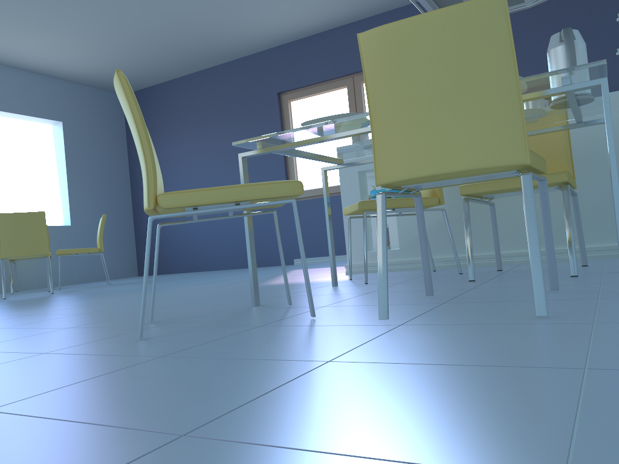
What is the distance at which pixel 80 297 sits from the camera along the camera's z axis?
353 centimetres

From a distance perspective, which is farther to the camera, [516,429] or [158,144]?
[158,144]

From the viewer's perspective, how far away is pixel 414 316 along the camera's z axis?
1327 millimetres

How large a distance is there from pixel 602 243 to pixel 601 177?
32 cm

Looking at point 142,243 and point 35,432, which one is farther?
point 142,243

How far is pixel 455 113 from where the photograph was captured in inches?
48.3

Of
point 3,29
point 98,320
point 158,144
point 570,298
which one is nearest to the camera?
point 570,298

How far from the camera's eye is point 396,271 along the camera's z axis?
3.13 meters

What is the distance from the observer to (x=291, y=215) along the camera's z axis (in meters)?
6.07

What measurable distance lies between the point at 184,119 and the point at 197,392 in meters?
6.43

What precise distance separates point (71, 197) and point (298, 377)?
6.41 metres

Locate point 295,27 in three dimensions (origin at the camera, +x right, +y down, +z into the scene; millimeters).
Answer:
(-143, -2153, 5640)

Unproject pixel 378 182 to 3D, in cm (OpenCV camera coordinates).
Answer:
(17, -12, 133)

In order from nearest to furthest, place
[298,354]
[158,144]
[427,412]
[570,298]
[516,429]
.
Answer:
[516,429] → [427,412] → [298,354] → [570,298] → [158,144]

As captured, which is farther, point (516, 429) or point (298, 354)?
point (298, 354)

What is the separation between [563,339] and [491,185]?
1211 millimetres

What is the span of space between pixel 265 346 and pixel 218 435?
518 millimetres

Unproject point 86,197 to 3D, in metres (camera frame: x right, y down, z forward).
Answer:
(-2.79, -0.43, 6.70)

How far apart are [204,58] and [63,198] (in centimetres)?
241

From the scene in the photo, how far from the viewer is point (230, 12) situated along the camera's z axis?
5155mm

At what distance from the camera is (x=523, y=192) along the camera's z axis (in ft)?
3.86

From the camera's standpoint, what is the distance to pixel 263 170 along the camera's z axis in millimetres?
6245

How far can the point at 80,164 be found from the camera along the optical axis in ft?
21.9
